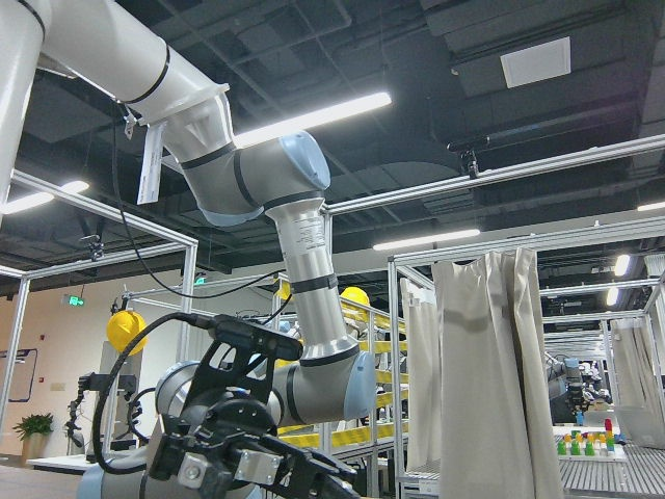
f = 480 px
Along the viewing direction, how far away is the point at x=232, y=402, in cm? 49.9 cm
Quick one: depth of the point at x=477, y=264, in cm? 199.3 cm
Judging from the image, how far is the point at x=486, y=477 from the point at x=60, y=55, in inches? 71.1 in
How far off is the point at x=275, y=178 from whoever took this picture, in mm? 867 mm
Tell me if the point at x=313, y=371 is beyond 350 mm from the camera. yep
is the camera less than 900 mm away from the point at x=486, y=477 nope
